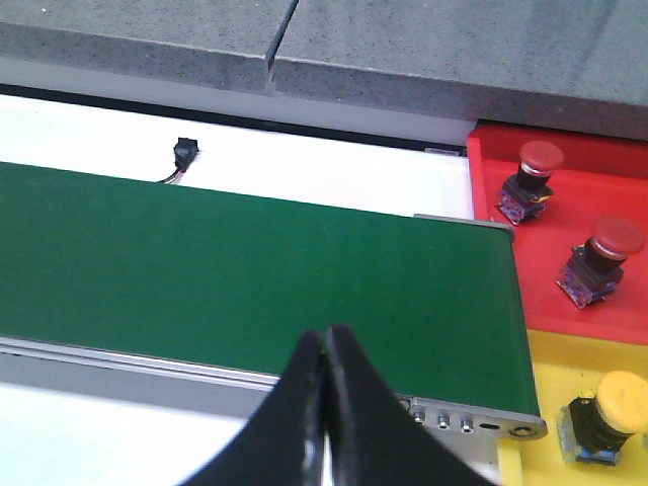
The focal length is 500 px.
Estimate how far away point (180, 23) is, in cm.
52.9
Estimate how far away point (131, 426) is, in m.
0.345
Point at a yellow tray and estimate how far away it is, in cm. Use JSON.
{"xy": [570, 363], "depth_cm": 38.8}
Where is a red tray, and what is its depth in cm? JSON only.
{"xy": [601, 181], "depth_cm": 53.7}
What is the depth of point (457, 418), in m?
0.297
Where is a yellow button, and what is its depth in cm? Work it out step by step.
Pixel: (622, 392)
Endpoints: (622, 371), (622, 431)
Size in the image = 431 - 371 = 60 px
True size ≈ 3.6 cm
Distance from the camera = focal length · true size / size in the image = 500 · 3.6 / 60 = 30.0 cm
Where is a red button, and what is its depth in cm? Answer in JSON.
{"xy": [618, 235], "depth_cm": 38.0}
